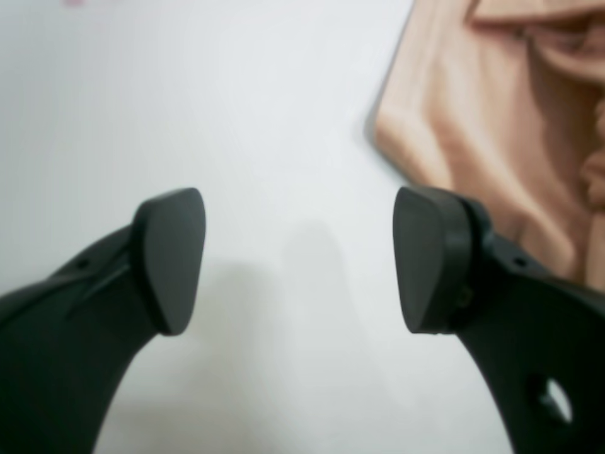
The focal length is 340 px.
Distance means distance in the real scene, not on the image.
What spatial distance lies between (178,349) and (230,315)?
0.030 m

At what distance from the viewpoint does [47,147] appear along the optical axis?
24.8 centimetres

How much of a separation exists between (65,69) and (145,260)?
0.296m

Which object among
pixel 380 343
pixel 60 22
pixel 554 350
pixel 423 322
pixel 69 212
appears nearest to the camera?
pixel 554 350

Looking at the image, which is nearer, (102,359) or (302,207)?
(102,359)

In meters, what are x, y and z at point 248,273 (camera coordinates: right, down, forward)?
(-0.028, 0.024, 0.178)

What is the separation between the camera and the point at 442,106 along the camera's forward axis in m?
0.197

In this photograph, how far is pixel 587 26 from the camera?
19.7 cm

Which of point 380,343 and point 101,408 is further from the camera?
point 380,343

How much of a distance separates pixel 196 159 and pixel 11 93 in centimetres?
20.4

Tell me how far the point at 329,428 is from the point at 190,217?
0.344 ft

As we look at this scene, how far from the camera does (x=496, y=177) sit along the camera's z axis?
0.161 m

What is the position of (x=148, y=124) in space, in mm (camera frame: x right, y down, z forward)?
(-106, -70, 237)

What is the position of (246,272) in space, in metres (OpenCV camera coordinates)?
(-0.029, 0.023, 0.178)

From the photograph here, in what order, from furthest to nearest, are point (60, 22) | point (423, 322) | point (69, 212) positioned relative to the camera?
point (60, 22)
point (69, 212)
point (423, 322)

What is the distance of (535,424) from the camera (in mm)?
65

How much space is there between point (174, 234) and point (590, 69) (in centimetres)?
21.4

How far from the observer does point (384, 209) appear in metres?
0.181

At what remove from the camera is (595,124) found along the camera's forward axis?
0.564ft

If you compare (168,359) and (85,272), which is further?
(168,359)

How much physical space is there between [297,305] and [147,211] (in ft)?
0.325

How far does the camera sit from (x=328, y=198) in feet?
0.618

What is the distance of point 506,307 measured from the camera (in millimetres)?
72
